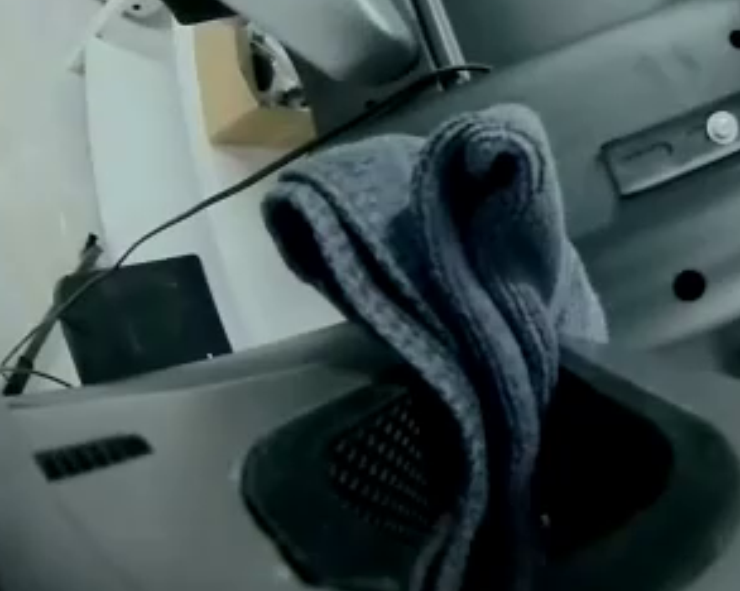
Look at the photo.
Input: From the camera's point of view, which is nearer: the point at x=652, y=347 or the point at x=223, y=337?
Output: point at x=652, y=347
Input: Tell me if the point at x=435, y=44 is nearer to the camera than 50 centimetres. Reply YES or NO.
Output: YES.
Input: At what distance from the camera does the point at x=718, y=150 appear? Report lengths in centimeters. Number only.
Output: 13
